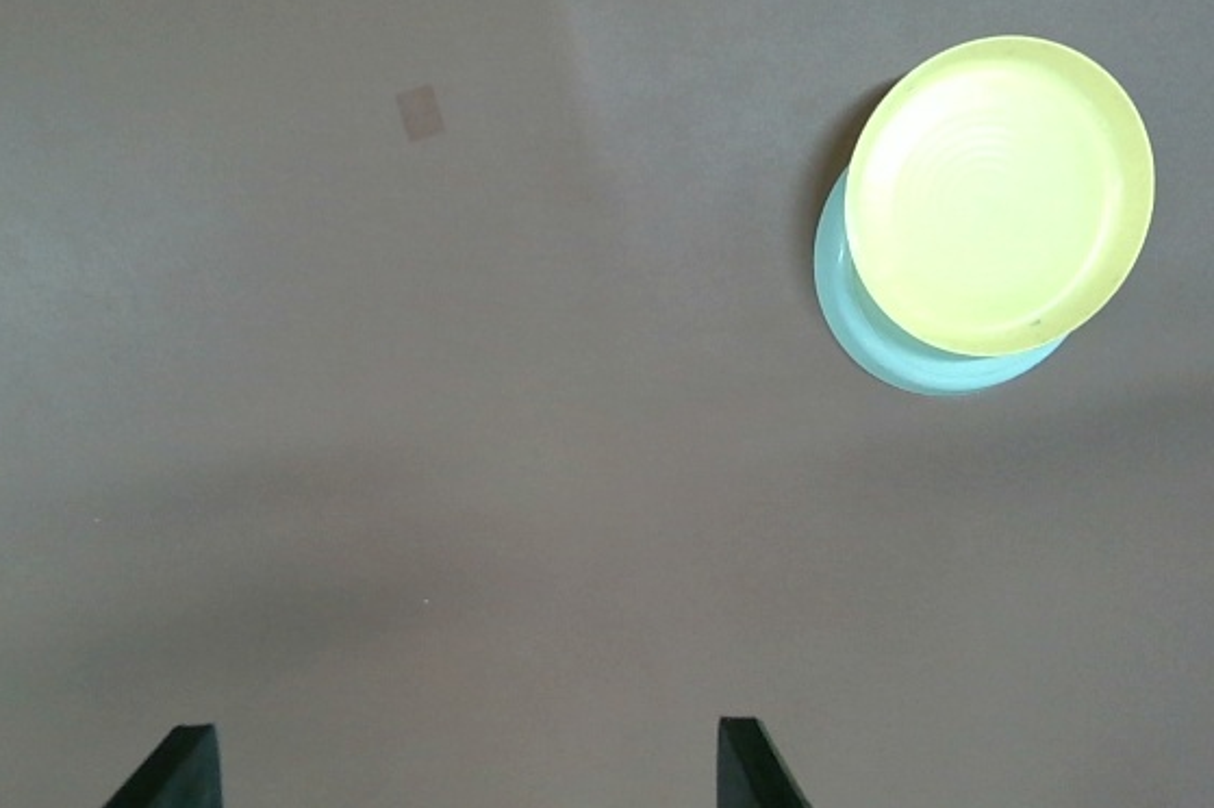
What's the camera's distance to the yellow plate? (in centimeters) Estimated at 48.0 centimetres.
Please work out how wide the yellow plate is. (in centimeters) Close to 17.6 centimetres.
